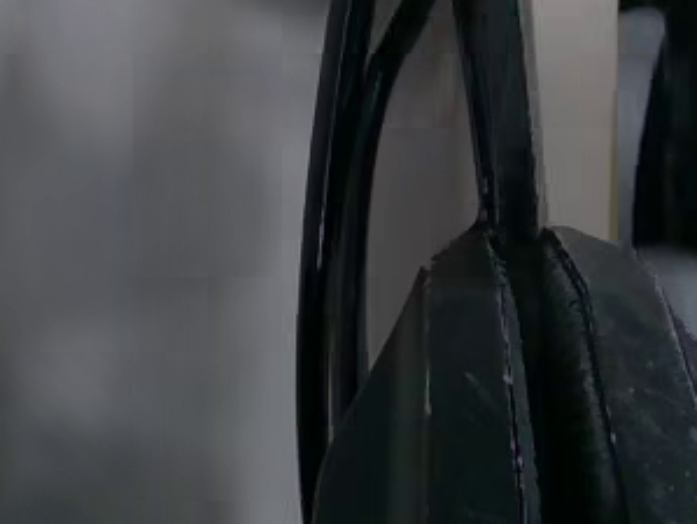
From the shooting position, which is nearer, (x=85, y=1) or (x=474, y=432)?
(x=474, y=432)

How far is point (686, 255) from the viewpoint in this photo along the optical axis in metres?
0.37

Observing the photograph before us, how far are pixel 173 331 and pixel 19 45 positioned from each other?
0.183 feet

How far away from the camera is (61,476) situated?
15.3 centimetres

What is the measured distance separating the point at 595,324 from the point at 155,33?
0.399ft

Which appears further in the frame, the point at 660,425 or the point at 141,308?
the point at 141,308

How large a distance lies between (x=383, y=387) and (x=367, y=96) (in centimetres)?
5.8

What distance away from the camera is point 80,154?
161 millimetres

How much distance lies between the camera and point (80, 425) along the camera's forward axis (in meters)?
0.15

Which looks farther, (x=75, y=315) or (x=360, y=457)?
(x=75, y=315)

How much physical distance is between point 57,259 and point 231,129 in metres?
0.04

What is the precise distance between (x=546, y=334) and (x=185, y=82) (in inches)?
4.45

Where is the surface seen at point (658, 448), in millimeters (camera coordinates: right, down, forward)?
(21, 13, 62)

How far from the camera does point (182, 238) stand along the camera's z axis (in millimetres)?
166

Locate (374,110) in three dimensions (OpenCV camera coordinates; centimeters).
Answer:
(0.4, -2.0, 12.2)

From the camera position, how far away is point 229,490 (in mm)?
163

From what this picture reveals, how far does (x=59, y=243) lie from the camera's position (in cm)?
15.7

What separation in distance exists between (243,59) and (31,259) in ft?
0.18

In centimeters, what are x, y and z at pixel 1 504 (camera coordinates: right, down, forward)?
(-5.3, 3.7, 14.9)

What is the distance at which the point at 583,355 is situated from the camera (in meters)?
0.07

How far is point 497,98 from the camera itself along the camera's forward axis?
0.307ft
